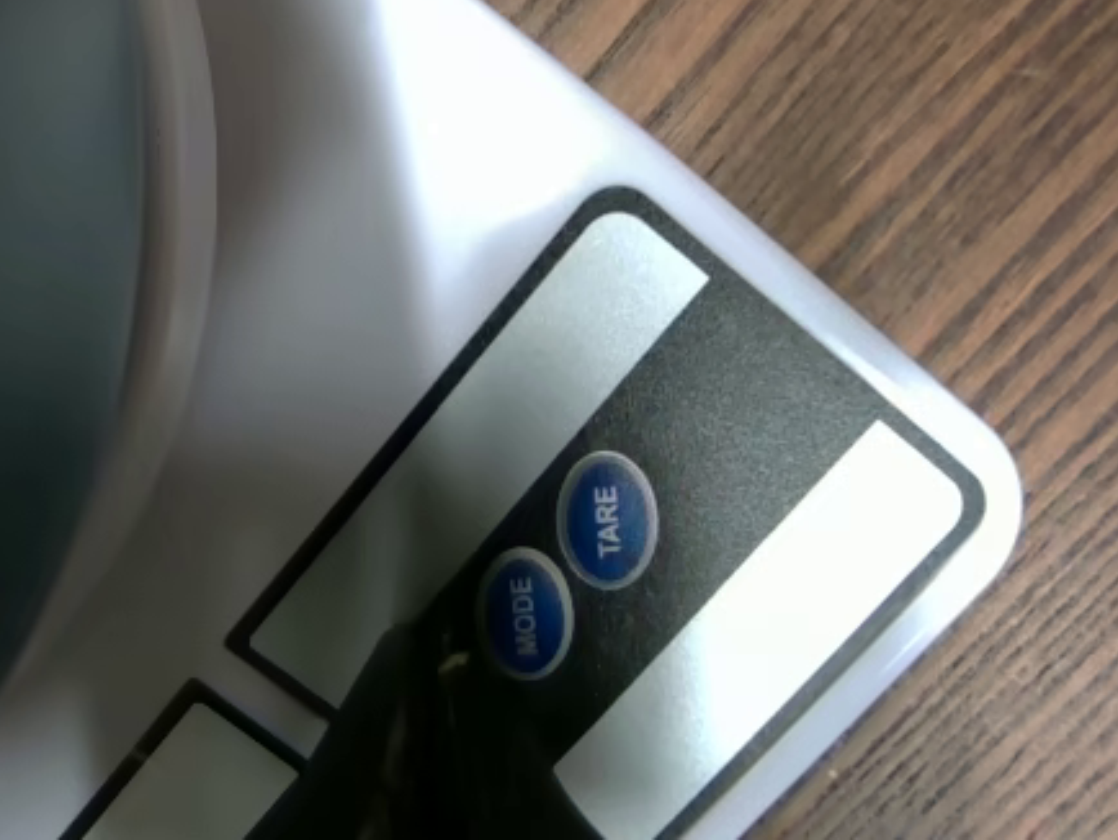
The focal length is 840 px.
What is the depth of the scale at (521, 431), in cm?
9.2
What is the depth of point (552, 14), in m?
0.107
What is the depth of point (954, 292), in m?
0.103
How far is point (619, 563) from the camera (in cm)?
9.3
